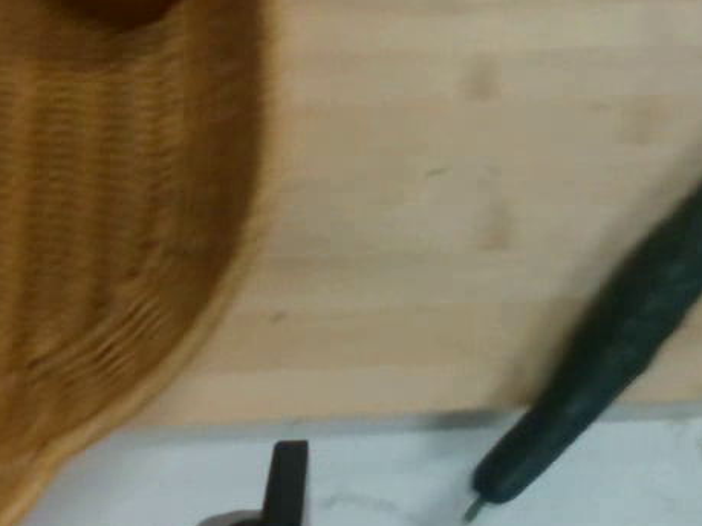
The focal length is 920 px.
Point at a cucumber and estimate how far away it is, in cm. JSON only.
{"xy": [678, 289], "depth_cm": 39.1}
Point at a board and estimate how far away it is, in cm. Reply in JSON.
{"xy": [477, 165], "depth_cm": 42.2}
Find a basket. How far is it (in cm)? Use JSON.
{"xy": [48, 318], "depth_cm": 38.0}
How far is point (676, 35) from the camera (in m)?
0.442
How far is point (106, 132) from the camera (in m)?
0.395
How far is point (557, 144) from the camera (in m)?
0.426
